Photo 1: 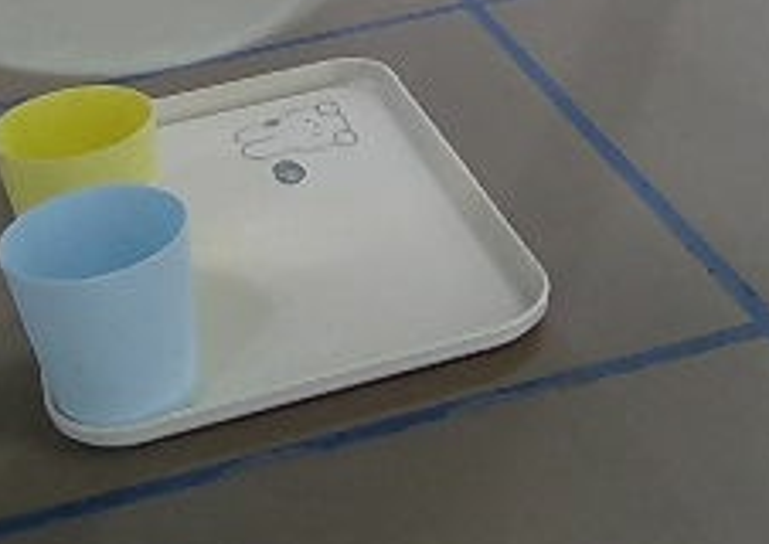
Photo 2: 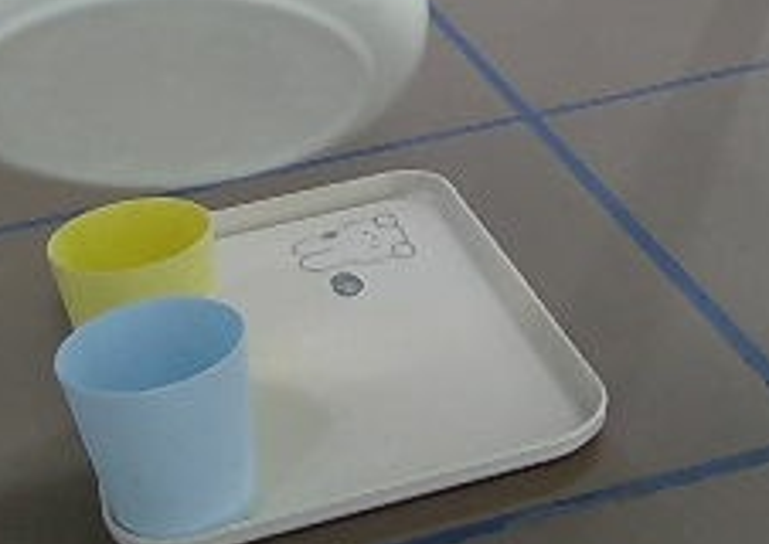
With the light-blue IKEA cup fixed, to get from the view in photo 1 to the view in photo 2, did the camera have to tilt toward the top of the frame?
yes
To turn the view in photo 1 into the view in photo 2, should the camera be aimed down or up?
up
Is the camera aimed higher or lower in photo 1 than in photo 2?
lower
